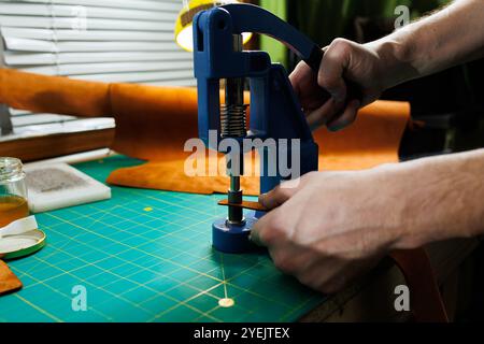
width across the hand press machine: 14.6 centimeters
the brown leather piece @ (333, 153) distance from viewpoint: 128.6 centimeters
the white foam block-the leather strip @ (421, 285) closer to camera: The leather strip
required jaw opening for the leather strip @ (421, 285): 3.1 centimeters
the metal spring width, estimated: 2.8 centimeters
